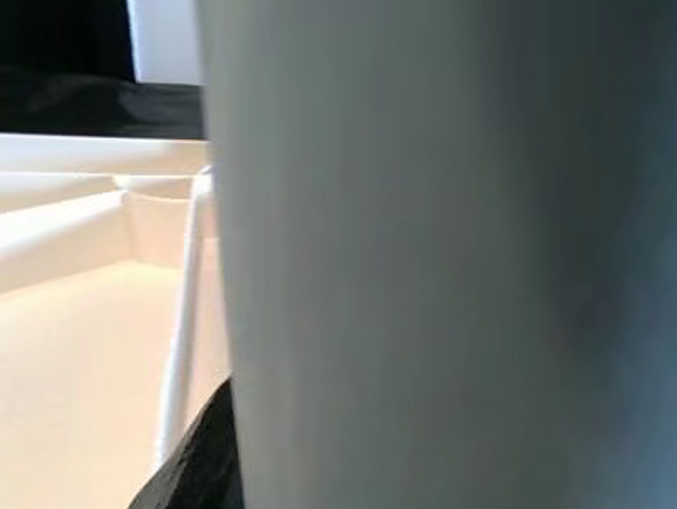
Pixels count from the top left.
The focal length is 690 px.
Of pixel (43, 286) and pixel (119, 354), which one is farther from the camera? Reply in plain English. It would be pixel (43, 286).
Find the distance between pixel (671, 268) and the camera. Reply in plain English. It's about 4.5 centimetres away.
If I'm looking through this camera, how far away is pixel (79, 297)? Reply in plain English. It's about 28.6 centimetres away.
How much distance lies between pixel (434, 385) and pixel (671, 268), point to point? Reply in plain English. About 1.9 centimetres apart.
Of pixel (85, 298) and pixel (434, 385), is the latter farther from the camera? no
